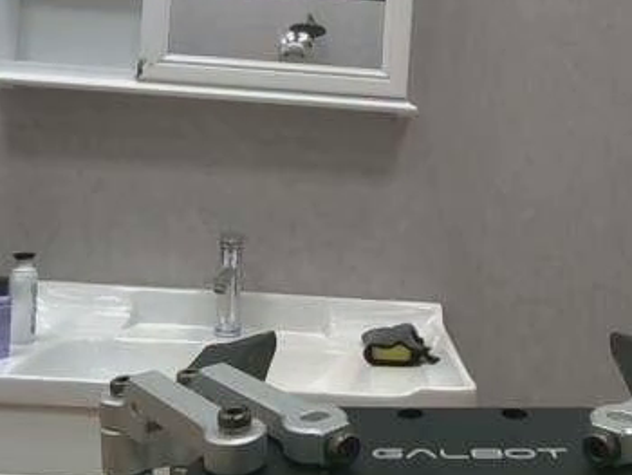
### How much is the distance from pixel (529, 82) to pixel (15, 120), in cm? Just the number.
100.0

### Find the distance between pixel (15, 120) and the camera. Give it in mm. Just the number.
1411

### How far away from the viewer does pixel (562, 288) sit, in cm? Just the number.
138.4

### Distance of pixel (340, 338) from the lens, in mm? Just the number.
1340

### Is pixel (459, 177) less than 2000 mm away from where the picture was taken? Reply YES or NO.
YES

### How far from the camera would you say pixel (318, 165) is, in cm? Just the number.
138.6

